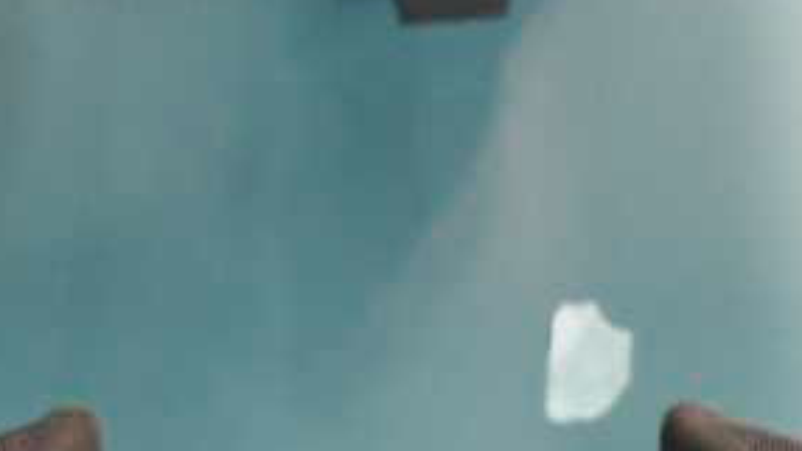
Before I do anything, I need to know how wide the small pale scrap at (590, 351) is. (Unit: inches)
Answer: Close to 0.5 in.
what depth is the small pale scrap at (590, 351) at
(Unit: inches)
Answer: 10.5 in.
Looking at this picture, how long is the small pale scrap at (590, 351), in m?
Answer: Probably 0.018 m.
